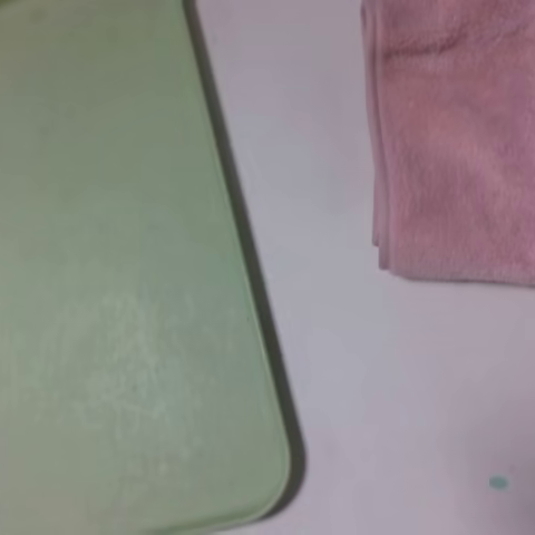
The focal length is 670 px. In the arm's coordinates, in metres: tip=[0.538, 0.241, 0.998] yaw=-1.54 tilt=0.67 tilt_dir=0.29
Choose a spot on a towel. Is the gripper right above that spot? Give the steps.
Towel: pixel (480, 91)
Where the gripper would land: (348, 437)
Offset right in the picture: about 0.079 m
Offset up in the picture: about 0.174 m
Picture right, in the arm's axes = (cos(yaw), sin(yaw)) = (cos(-1.54), sin(-1.54)) = (0.031, -1.000)
Picture up, in the arm's axes = (-sin(yaw), cos(yaw)) = (1.000, 0.031)
Move = offset right * picture right + offset up * picture up = 0.079 * (0.031, -1.000) + 0.174 * (1.000, 0.031) = (0.176, -0.074) m
Target = tip + move = (0.538, 0.241) + (0.176, -0.074) = (0.714, 0.167) m
Length of the move = sqrt(0.176^2 + (-0.074)^2) = 0.191 m
Lined up (within 0.02 m)? 0.191 >= 0.02, so no
